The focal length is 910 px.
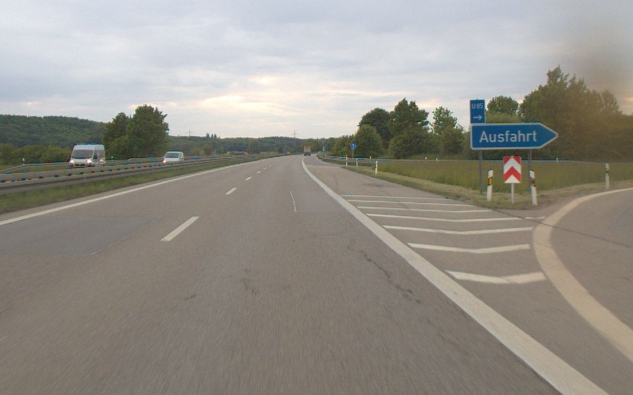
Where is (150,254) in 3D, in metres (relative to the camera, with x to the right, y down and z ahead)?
(-2.45, 0.80, 13.53)

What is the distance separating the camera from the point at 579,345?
292 inches

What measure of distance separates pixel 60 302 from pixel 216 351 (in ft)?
9.24

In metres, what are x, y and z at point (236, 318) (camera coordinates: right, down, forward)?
(-0.74, 1.06, 8.45)

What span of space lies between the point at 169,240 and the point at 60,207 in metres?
9.92

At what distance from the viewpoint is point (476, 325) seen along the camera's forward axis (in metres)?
8.18

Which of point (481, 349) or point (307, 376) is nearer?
point (307, 376)

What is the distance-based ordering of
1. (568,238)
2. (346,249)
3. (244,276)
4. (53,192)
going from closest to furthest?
(244,276), (346,249), (568,238), (53,192)

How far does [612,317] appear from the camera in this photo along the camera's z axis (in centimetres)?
857

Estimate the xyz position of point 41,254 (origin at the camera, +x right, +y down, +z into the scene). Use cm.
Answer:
(-403, 79, 1337)

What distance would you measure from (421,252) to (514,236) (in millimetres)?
3462

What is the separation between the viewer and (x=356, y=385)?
605cm

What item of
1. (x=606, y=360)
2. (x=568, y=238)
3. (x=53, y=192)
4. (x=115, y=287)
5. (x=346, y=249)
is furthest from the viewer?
(x=53, y=192)

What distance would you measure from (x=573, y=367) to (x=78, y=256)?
27.3ft

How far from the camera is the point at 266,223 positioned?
1950 centimetres

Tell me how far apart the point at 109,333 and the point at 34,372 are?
4.77 feet

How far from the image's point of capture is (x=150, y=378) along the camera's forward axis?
20.2 ft

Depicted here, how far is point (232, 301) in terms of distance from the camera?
372 inches

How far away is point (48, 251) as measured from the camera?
1383 cm

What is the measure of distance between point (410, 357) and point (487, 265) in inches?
229

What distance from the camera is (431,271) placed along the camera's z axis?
1184cm

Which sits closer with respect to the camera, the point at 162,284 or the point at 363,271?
the point at 162,284

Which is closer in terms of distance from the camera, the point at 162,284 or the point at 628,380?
the point at 628,380
